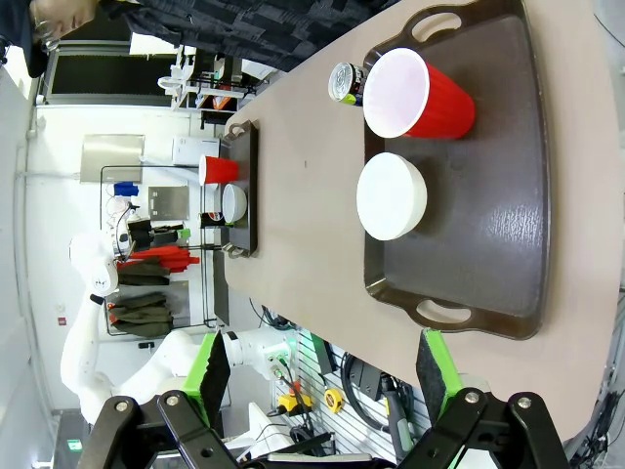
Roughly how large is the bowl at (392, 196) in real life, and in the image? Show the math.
Actual size: about 10.7 cm
Edge pixels: (392, 153), (392, 239)
Size in pixels = 239 - 153 = 86 px
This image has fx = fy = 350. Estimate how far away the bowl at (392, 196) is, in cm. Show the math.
Distance = focal length * actual size / size in pixels = 350 * 10.7 / 86 = 43.5 cm
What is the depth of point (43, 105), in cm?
327.1
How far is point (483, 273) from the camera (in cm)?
38.2
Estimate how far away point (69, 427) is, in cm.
333.5
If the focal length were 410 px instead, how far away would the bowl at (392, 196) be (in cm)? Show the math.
Distance = focal length * actual size / size in pixels = 410 * 10.7 / 86 = 51.0 cm
